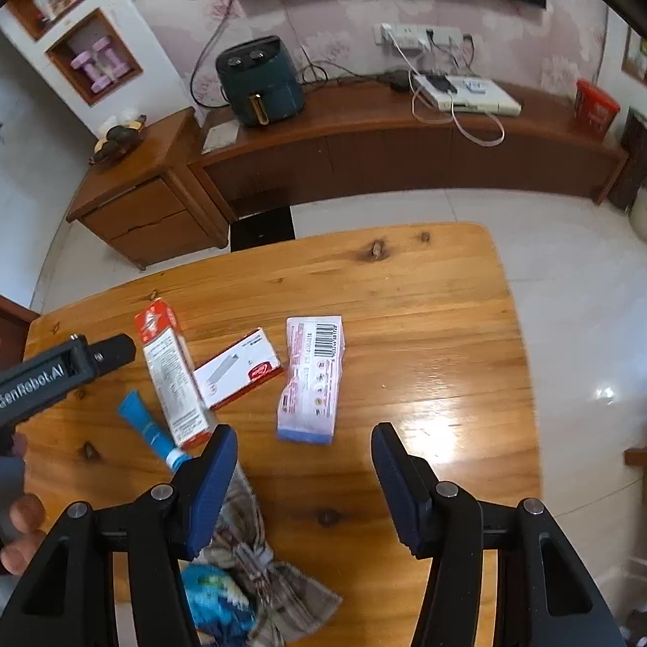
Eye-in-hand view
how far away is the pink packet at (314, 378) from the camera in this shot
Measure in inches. 8.4 in
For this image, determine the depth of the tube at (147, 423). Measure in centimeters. 24.7 cm
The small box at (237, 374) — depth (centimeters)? 23.6 cm
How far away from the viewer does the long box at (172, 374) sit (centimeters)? 24.3 cm
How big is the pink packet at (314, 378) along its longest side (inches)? 3.6 in
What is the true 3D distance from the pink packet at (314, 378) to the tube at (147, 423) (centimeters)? 16.0 cm
